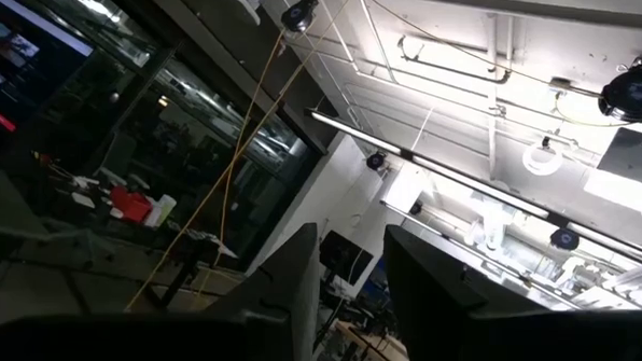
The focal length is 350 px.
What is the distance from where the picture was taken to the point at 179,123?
372.2cm

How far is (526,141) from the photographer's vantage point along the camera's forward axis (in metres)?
3.230

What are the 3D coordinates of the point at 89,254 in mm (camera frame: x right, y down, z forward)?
(-2071, 666, 3119)

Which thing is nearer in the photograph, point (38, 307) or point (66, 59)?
point (66, 59)

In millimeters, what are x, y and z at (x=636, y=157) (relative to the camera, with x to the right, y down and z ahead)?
(1945, -140, 2118)

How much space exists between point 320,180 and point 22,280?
3.668 m

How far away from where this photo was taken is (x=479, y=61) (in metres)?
2.658

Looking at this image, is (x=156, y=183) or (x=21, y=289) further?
(x=156, y=183)

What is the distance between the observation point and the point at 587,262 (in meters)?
4.272

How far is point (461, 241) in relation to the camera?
5093 mm

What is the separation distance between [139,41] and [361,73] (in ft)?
7.456

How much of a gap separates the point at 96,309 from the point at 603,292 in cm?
535.2

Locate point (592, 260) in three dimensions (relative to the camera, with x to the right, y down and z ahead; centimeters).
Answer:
(327.8, 96.2, 415.3)

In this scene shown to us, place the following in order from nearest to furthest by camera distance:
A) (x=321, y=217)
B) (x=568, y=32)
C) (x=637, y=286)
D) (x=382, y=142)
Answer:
(x=568, y=32) → (x=382, y=142) → (x=637, y=286) → (x=321, y=217)

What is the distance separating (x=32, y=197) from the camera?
2.492m

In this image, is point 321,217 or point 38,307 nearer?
point 38,307

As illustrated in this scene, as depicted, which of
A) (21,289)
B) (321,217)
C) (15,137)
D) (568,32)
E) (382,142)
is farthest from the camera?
(321,217)

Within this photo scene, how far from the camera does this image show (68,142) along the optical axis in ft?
10.198

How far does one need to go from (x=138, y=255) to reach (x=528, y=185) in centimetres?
436.6

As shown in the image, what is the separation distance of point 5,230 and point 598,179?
3047mm

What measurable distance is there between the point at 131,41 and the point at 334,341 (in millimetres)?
3277

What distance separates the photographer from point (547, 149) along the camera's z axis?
303.0 cm

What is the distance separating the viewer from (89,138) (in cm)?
322.0
